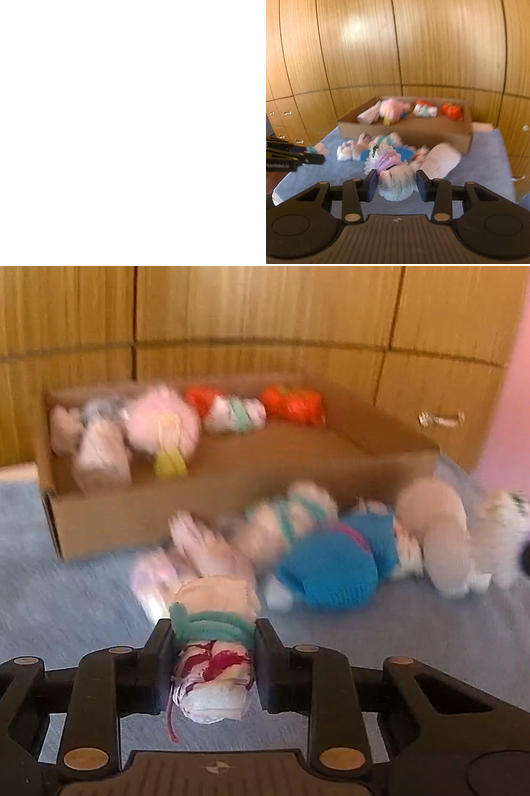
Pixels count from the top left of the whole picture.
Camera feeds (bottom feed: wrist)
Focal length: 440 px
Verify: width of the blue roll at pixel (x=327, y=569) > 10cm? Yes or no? no
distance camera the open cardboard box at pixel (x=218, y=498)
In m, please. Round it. About 0.30m.
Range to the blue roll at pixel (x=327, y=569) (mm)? Its depth is about 245mm.
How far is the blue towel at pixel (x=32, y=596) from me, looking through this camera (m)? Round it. That's 0.26m.
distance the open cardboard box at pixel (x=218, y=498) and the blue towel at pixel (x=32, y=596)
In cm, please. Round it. That's roughly 14cm.
